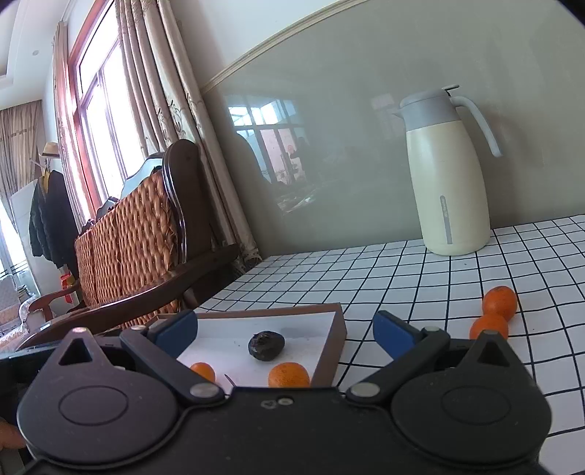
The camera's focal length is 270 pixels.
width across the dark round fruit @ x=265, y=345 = 1.5 inches
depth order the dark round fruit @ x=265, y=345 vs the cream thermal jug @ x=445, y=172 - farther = the cream thermal jug
